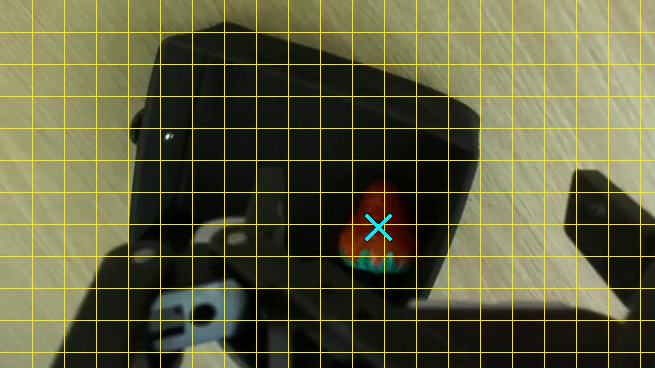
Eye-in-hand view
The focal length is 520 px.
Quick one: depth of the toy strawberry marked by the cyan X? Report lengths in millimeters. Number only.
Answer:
302
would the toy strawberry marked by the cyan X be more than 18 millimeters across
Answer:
yes
